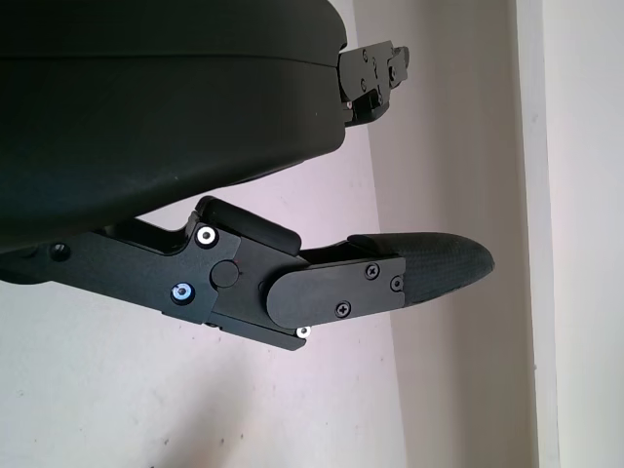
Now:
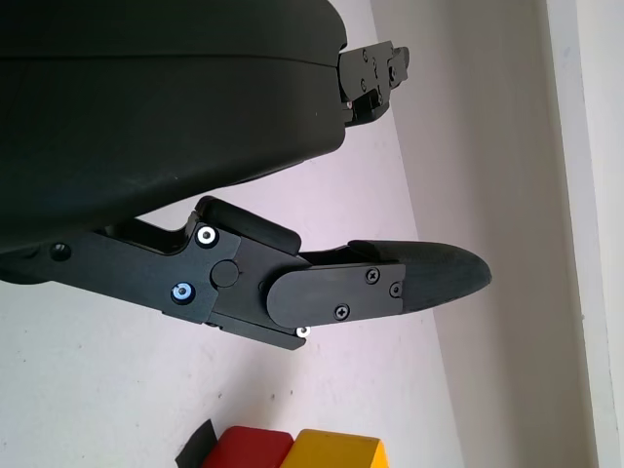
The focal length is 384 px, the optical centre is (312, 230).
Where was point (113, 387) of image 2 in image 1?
[52, 436]
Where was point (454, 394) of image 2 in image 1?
[409, 435]
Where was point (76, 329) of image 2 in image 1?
[19, 375]
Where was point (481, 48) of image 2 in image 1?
[452, 106]
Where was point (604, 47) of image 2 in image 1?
[560, 119]
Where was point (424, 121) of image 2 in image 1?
[396, 167]
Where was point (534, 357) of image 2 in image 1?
[487, 402]
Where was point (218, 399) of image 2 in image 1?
[164, 445]
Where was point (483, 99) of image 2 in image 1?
[451, 153]
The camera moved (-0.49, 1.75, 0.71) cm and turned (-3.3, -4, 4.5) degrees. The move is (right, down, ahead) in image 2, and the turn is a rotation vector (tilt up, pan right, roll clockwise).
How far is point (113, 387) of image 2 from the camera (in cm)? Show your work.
In image 1: (52, 436)
Lens distortion: small
With the camera's turn undone = (52, 436) rotated by (3.3, 4, -4.5) degrees = (111, 418)
Disparity in y = 418 − 387 = 31 px
Pixels from centre = 418 − 230 = 188 px
Depth = (focal length × move down − pixels from centre × move ahead) ÷ disparity = (384 × 1.75 − 188 × 0.71) ÷ 31 = (672 − 133.48) ÷ 31 = 538.52 ÷ 31 = 17.4 cm
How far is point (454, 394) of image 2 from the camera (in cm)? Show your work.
In image 1: (409, 435)
Lens distortion: small
With the camera's turn undone = (409, 435) rotated by (3.3, 4, -4.5) degrees = (450, 402)
Disparity in y = 402 − 394 = 8 px, too small to triangulate
Estimated depth ≈ 65.7 cm
